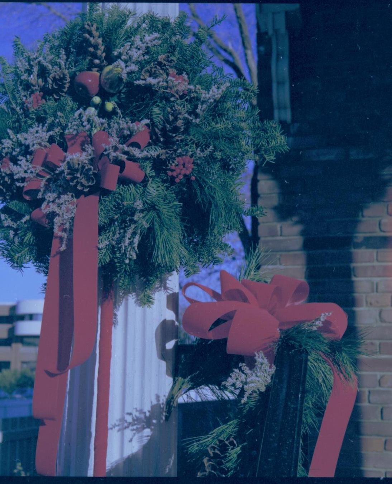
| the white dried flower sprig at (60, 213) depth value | 1.66 m |
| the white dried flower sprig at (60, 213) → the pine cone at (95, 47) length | 0.46 m |
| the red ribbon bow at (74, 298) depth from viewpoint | 1.62 m |
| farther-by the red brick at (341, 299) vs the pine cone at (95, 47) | 0.53 m |
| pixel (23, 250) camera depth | 1.75 m |
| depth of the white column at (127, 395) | 1.85 m |
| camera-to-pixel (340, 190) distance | 2.34 m |
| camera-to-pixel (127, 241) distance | 1.66 m |
